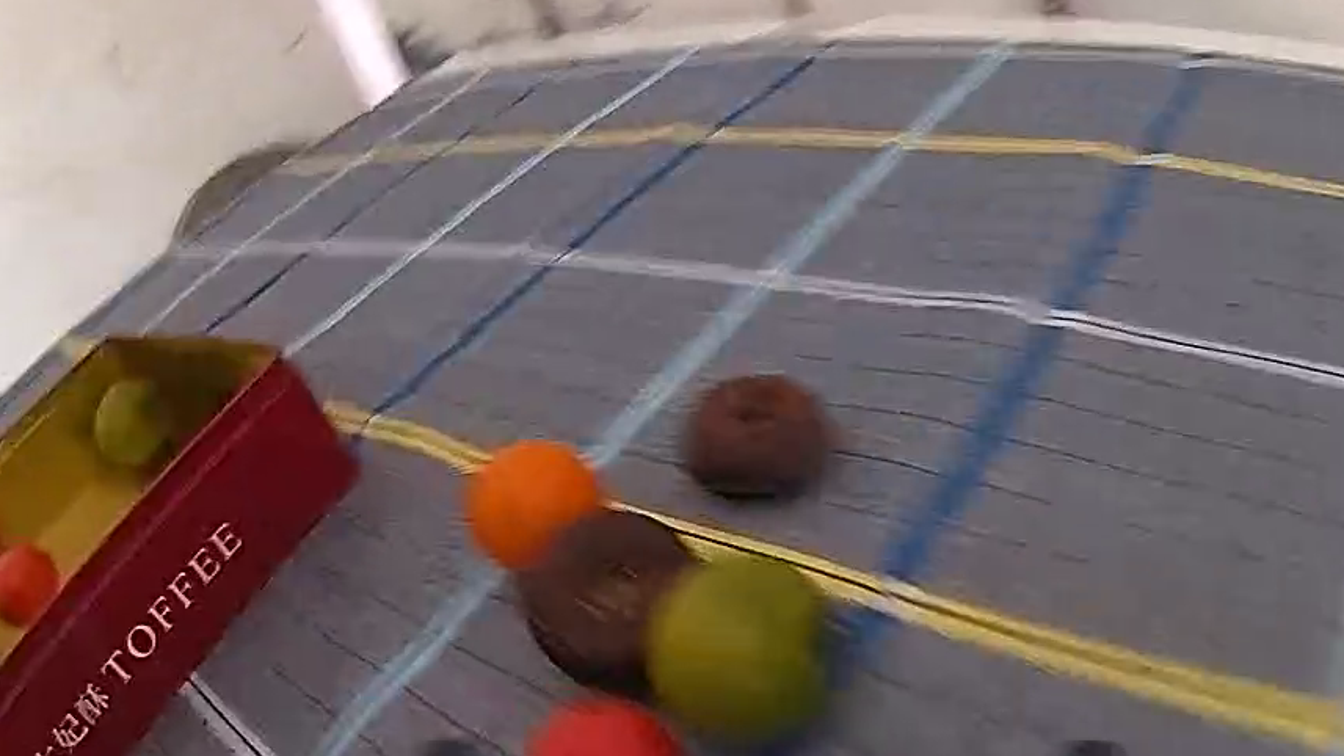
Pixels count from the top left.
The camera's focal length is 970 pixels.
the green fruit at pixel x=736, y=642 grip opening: 34 millimetres
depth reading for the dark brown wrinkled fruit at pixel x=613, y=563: 206 millimetres
